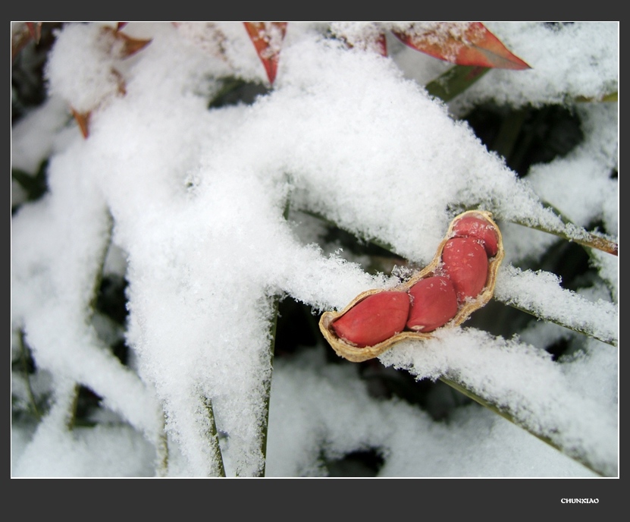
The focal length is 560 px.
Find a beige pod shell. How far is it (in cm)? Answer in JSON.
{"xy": [405, 286], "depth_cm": 13.5}
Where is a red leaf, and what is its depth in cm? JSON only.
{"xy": [461, 45], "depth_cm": 16.4}
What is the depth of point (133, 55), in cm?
19.0
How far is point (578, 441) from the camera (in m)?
0.135
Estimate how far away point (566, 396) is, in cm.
14.3
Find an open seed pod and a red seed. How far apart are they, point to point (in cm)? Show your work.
Open seed pod: pixel (436, 268), depth ≈ 13.7 cm
Red seed: pixel (374, 319), depth ≈ 12.9 cm
Difference in the image plane ≈ 2.0 cm
Depth difference = 13.7 - 12.9 = 0.8 cm
Distance = sqrt(difference in the image plane^2 + depth difference^2) = sqrt(2.0^2 + 0.8^2) = 2.2 cm
